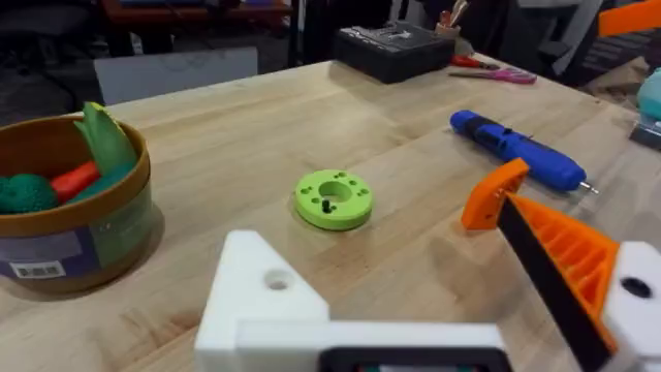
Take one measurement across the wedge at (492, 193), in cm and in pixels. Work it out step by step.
True span ≈ 8.8 cm
Edge pixels: (471, 230), (511, 161)
Span in pixels = sqrt((511 - 471)^2 + (230 - 161)^2) = 80 px
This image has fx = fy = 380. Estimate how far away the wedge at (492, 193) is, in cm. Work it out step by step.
Distance from the camera = focal length * true span / span in pixels = 380 * 8.8 / 80 = 41.8 cm
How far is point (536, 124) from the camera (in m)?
0.673
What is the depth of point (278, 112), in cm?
60.4
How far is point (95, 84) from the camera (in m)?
2.397
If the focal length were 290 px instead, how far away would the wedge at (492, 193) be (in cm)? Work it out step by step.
Distance from the camera = focal length * true span / span in pixels = 290 * 8.8 / 80 = 31.9 cm
